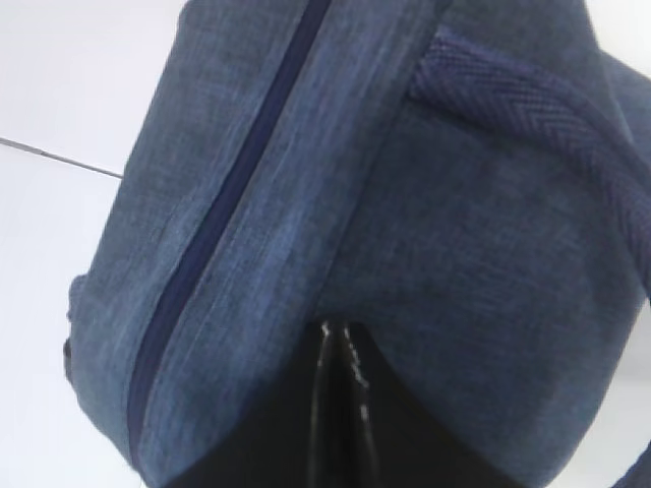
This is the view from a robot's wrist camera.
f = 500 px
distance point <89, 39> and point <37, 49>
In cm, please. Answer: Best guess: 3.9 cm.
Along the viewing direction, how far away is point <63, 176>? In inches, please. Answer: Somewhere near 16.6 in.
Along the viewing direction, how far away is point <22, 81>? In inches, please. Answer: 15.1 in or so.
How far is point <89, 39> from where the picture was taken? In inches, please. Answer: Looks like 16.0 in.
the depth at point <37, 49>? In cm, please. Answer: Point <37, 49> sits about 38.6 cm away.
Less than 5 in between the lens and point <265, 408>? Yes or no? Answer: Yes
